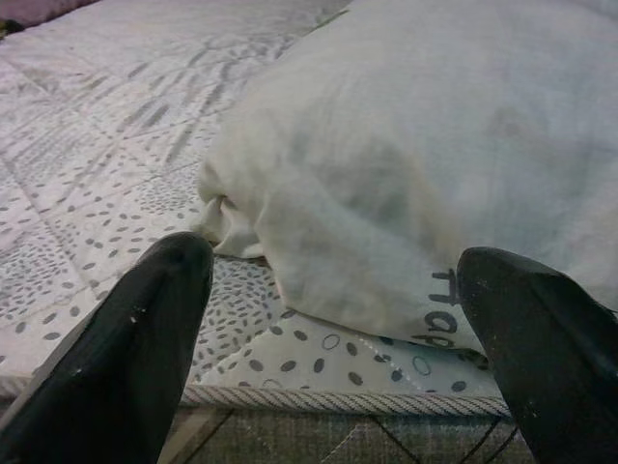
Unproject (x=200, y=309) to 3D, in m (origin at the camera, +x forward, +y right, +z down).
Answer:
(0.094, -0.027, 0.019)

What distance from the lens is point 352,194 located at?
0.191m

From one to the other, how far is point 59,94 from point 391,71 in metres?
0.545

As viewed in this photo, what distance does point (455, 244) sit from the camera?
16.9 cm

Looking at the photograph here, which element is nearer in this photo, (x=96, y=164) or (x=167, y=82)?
(x=96, y=164)

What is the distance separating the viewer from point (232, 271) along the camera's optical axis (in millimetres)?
267

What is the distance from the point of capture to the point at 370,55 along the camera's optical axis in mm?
209

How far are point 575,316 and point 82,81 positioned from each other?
70.0cm

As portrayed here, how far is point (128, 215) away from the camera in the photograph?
0.320m

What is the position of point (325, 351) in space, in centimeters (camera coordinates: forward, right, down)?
(21.9, 0.7, 6.8)

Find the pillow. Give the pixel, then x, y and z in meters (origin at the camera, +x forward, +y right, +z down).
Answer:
(406, 175), at (0.180, 0.042, -0.025)

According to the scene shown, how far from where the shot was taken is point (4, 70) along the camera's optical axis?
649 millimetres

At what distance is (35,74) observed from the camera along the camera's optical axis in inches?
24.61

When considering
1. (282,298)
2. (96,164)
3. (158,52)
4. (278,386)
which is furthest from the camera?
(158,52)

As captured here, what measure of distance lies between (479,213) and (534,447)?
10.8cm

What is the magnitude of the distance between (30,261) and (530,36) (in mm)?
337

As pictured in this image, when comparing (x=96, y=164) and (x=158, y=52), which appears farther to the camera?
(x=158, y=52)

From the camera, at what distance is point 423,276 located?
178 mm
